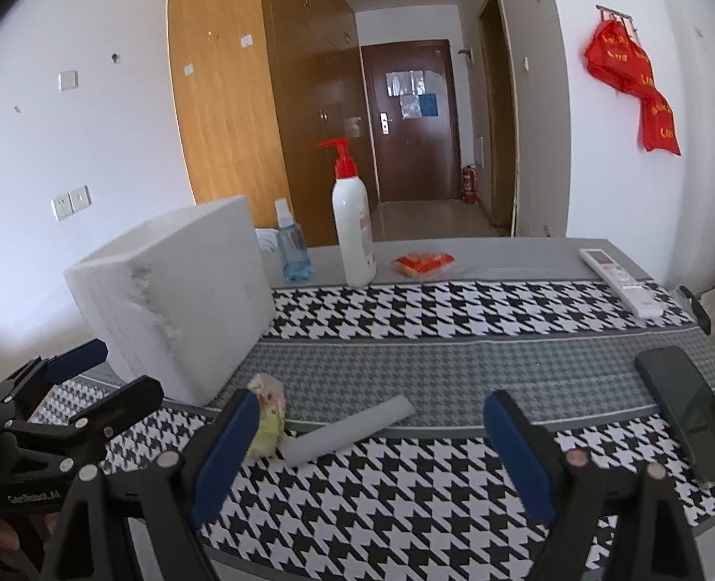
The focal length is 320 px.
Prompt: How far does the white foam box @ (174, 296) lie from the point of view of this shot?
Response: 23.4 cm

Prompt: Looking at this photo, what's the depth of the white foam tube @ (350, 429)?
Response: 22.3 cm

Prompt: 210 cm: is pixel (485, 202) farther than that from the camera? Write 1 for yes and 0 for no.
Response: 1

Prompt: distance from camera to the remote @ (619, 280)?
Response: 31.8 cm

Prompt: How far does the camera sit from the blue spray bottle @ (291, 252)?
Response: 46.4 cm

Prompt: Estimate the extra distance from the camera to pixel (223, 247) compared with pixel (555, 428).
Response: 10.2 cm

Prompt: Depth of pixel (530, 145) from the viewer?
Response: 147.1 cm

